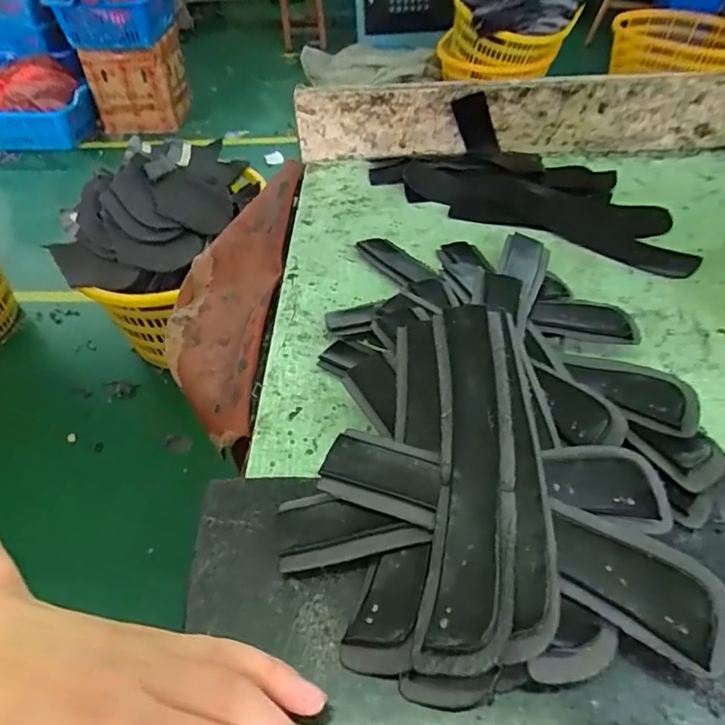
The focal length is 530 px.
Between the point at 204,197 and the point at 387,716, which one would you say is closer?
the point at 387,716

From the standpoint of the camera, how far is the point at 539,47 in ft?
5.452

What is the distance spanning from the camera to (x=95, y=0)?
1.913 meters

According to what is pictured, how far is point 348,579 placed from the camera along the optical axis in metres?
0.245

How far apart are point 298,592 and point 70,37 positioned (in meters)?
2.562

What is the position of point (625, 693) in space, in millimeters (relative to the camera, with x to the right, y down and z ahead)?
(104, 131, 208)

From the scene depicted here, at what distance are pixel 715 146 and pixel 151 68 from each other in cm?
223.1

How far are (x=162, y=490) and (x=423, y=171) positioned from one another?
910 millimetres

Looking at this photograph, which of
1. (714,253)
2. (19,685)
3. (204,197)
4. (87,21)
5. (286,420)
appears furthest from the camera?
(87,21)

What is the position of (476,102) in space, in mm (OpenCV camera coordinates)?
(109, -248, 504)

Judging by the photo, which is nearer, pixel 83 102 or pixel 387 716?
pixel 387 716

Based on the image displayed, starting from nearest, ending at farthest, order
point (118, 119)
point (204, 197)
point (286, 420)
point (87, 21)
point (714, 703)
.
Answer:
1. point (714, 703)
2. point (286, 420)
3. point (204, 197)
4. point (87, 21)
5. point (118, 119)

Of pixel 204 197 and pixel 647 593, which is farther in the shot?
pixel 204 197

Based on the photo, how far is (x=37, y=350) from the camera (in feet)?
4.669

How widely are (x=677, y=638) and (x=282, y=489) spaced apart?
184mm

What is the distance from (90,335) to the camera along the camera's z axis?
1.444 m

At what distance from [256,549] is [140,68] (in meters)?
2.420

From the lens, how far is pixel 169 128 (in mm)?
2334

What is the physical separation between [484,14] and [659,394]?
185.2 centimetres

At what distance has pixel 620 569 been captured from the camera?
220mm

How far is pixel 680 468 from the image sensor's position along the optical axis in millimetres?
259

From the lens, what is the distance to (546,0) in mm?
1602

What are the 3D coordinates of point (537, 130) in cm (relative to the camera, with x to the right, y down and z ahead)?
(17.5, -23.2, 52.8)
